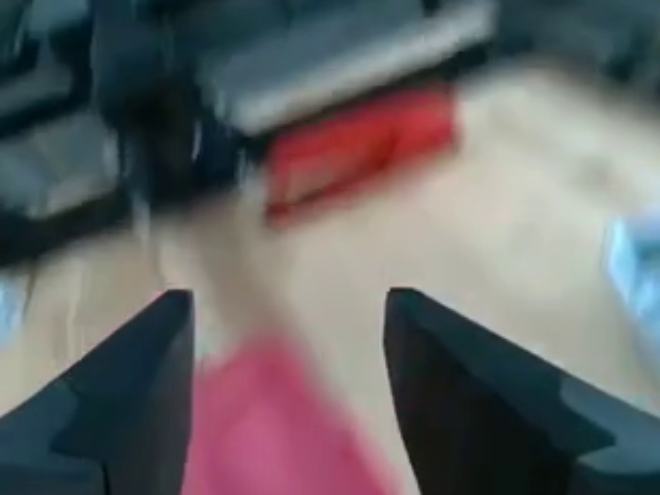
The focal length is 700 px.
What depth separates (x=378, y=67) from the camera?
767 mm

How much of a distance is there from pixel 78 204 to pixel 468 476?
0.643 metres

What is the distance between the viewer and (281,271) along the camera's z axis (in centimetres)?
52.7

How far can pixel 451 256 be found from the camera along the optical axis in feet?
1.610

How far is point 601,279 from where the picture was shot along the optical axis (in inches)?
17.24

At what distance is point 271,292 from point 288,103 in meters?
0.313

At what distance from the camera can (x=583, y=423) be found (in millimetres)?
70

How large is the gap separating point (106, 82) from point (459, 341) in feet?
1.763

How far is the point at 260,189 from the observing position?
2.078 feet

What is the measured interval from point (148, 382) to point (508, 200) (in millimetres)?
478

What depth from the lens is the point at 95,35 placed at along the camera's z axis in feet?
1.845

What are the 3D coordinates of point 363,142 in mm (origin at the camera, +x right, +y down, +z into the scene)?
(25, -87, 573)

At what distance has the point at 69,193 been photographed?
71.6 centimetres

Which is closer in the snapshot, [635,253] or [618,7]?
[635,253]

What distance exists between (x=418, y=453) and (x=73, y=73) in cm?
94.6

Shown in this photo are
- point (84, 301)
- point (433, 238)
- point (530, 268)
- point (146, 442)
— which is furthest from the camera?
point (84, 301)

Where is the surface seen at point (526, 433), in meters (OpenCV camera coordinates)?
(0.018, 0.017, 0.070)

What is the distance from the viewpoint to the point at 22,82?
947mm

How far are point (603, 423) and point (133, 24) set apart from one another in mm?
575

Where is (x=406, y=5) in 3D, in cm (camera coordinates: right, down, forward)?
(35.8, -117.1, 335.4)

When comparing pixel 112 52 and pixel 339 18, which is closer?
pixel 112 52

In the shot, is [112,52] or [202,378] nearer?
[202,378]

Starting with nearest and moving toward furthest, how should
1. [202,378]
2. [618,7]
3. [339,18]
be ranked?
[202,378] < [618,7] < [339,18]
